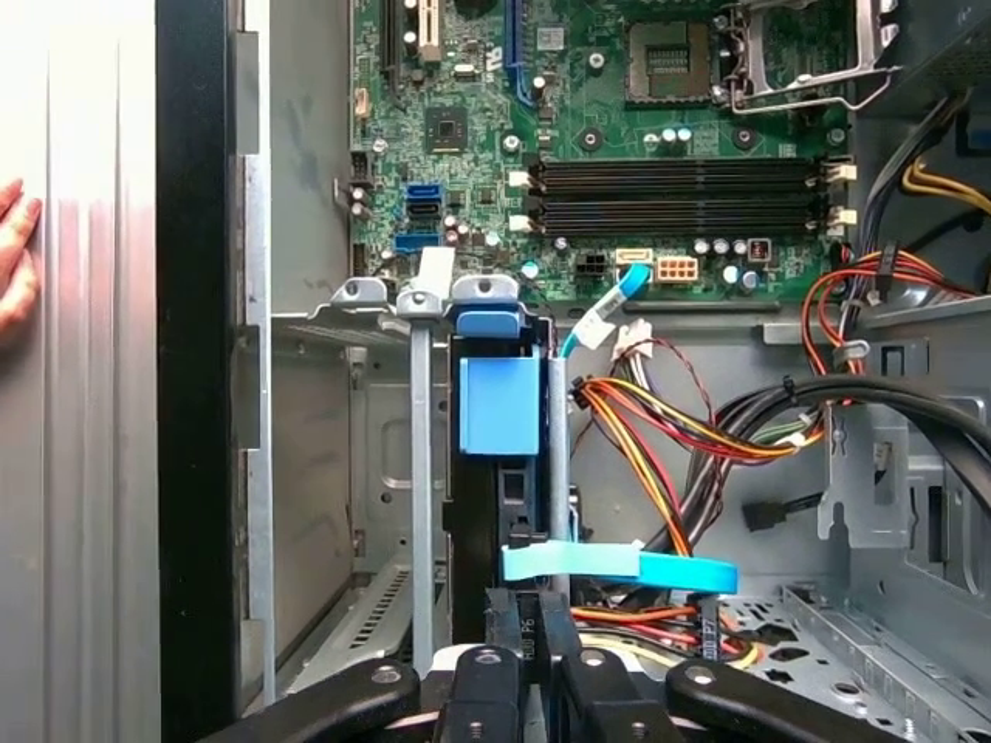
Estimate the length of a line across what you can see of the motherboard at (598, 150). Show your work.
Physical size ≈ 24.1 cm
Edge pixels: (352, 150), (847, 150)
Size in pixels = 847 − 352 = 495 px
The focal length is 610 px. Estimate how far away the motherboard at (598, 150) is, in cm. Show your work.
Depth = focal length × physical size ÷ size in pixels = 610 × 24.1 ÷ 495 = 29.7 cm
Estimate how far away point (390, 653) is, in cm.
20.8
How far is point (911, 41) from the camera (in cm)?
25.8
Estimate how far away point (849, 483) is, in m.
0.25
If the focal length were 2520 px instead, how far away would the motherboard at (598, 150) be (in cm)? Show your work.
Depth = focal length × physical size ÷ size in pixels = 2520 × 24.1 ÷ 495 = 122.7 cm
